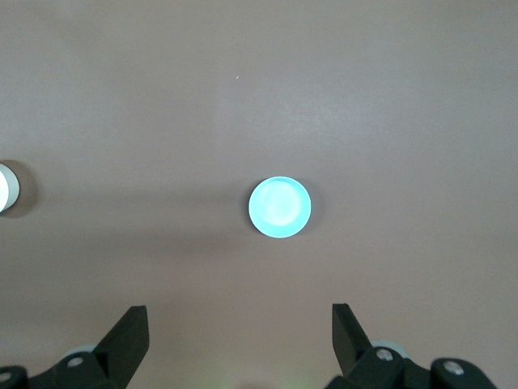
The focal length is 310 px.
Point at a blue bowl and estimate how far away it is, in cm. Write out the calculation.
Location: (278, 208)
Endpoints: (248, 207), (311, 207)
Span in pixels = 311 − 248 = 63 px
True span ≈ 12.3 cm
Depth = focal length × true span / span in pixels = 310 × 12.3 / 63 = 60.5 cm
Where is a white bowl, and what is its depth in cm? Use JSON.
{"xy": [6, 187], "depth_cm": 59.4}
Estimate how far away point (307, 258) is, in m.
0.656
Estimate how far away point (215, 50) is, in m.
0.593
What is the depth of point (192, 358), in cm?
69.2
